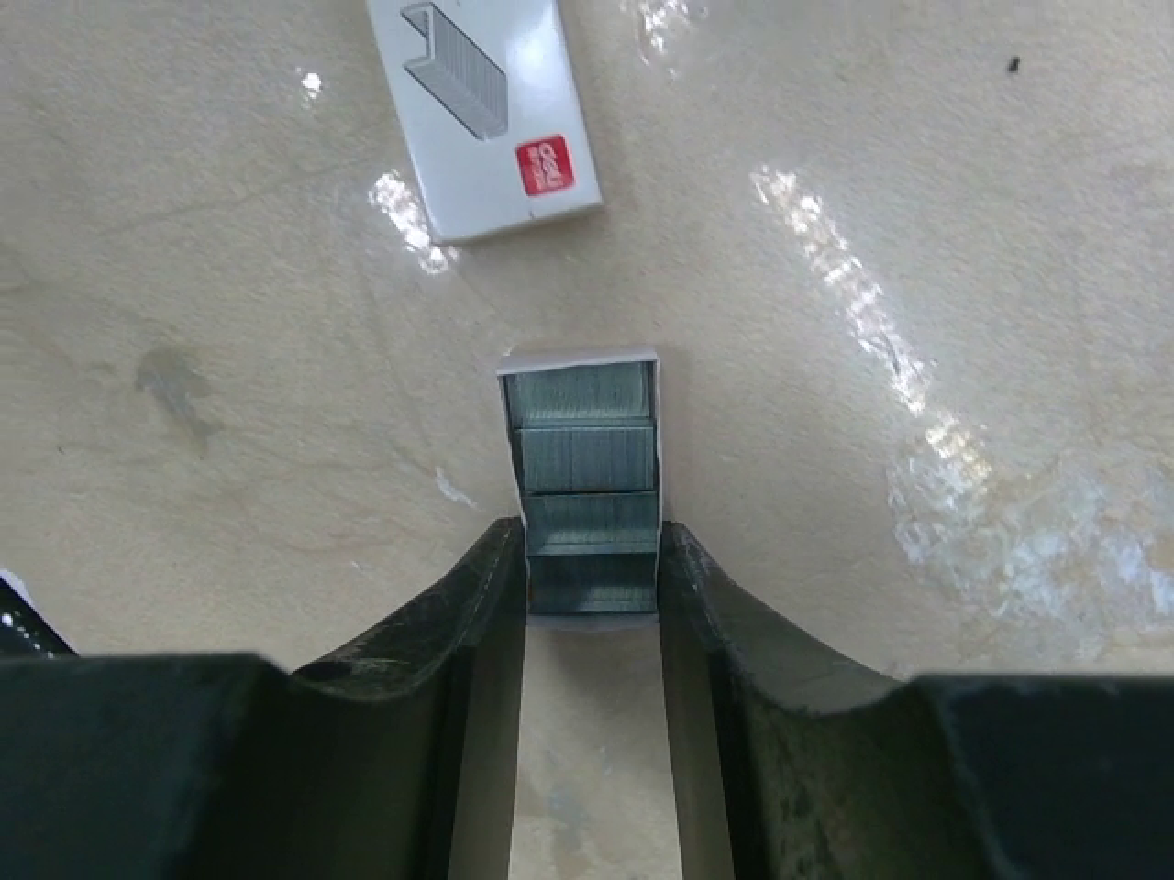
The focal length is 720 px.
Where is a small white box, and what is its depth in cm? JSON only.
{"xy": [479, 72], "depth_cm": 11.6}
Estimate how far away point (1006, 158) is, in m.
0.127
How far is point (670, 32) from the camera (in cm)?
12.6
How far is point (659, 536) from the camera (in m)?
0.135
